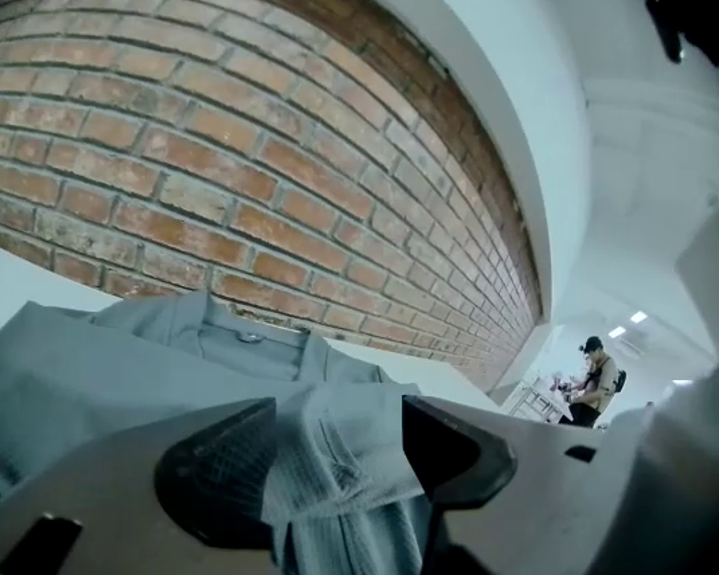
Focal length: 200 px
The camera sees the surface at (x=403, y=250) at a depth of 49.7 cm.
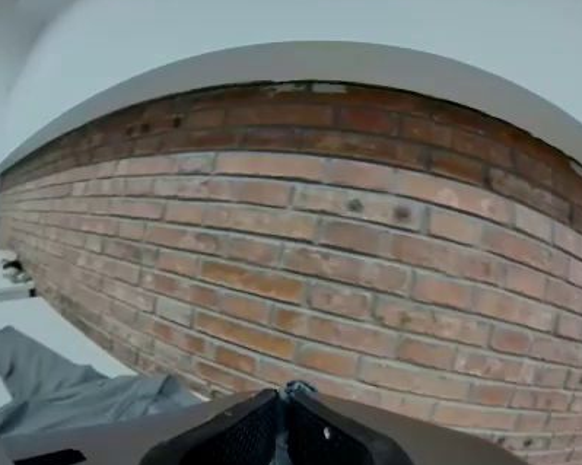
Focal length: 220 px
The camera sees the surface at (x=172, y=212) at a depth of 49.1 cm.
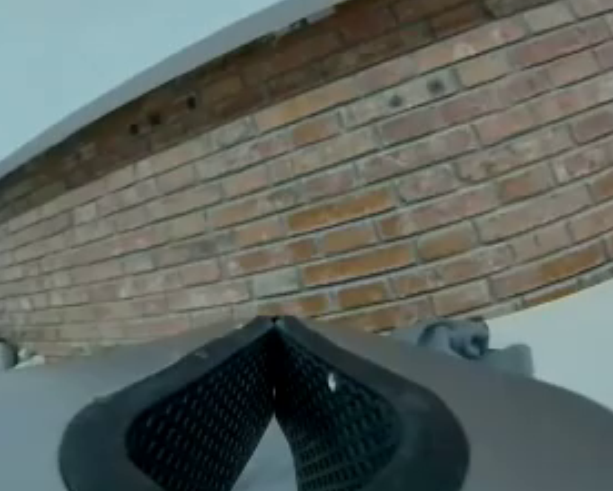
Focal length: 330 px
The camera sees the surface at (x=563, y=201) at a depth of 57.5 cm.
